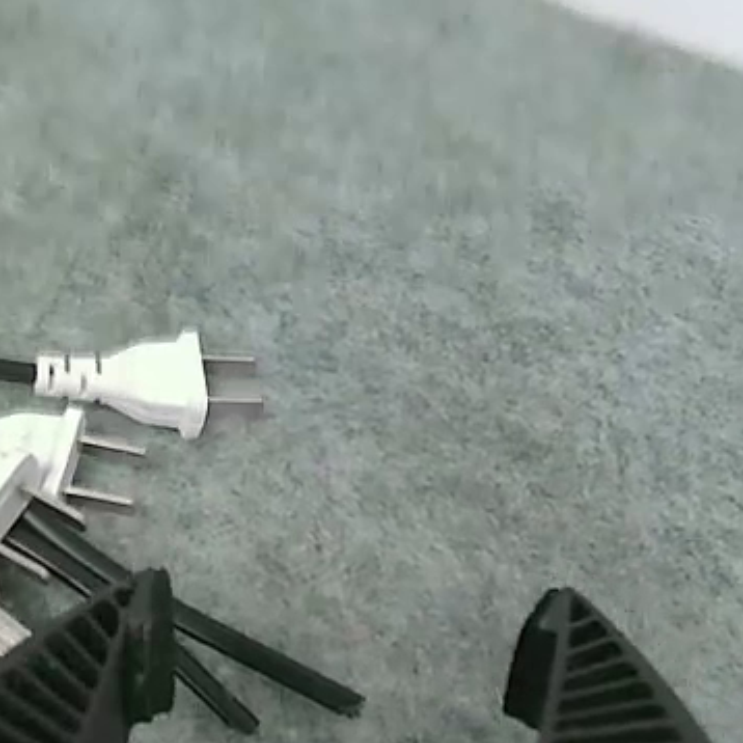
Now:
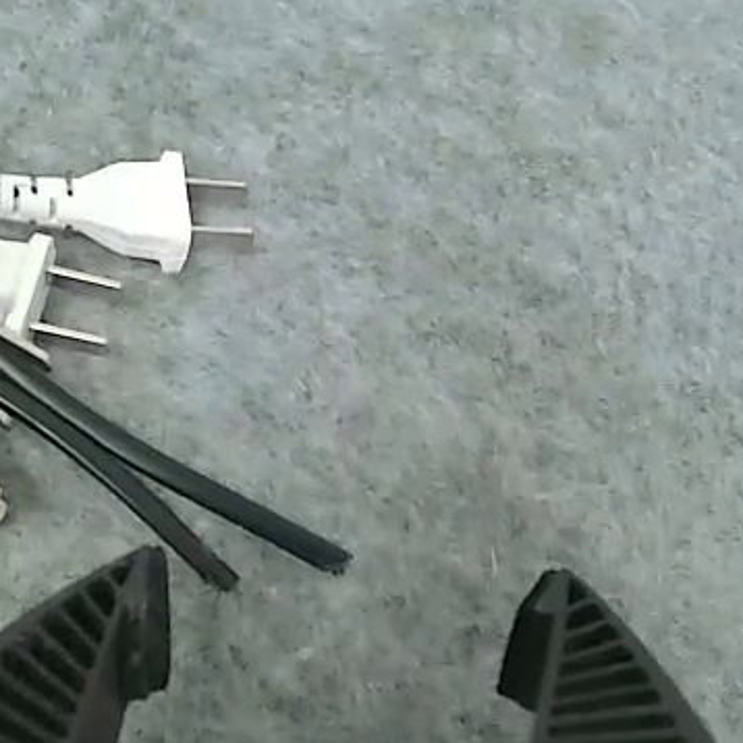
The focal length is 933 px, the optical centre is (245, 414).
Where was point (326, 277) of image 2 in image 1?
[330, 438]
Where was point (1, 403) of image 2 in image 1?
[37, 560]
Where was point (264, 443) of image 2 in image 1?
[278, 593]
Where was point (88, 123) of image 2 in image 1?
[113, 308]
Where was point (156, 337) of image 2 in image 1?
[177, 497]
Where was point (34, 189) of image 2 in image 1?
[67, 368]
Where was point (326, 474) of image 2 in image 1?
[338, 621]
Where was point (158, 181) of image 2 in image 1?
[177, 356]
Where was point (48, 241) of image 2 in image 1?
[80, 414]
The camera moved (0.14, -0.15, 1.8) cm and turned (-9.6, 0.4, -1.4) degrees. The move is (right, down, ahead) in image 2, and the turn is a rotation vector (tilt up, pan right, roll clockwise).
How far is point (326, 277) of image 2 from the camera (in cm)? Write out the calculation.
Match in image 1: (330, 438)
Lens distortion: small
With the camera's turn undone = (330, 438) rotated by (9.6, -0.4, 1.4) degrees = (326, 283)
Parallax in y = 283 − 277 = 6 px, too small to triangulate
Depth ≈ 20.6 cm
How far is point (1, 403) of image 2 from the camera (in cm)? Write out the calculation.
Match in image 1: (37, 560)
Lens distortion: small
With the camera's turn undone = (37, 560) rotated by (9.6, -0.4, 1.4) degrees = (31, 397)
Parallax in x = 31 − 1 = 30 px
Pixels from centre = 31 − 245 = -214 px
Depth = (focal length × move right − pixels from centre × move ahead) / parallax = (933 × 0.14 − (-214) × 1.8) / 30 = (130.62 − (-385.2)) / 30 = 515.82 / 30 = 17.2 cm
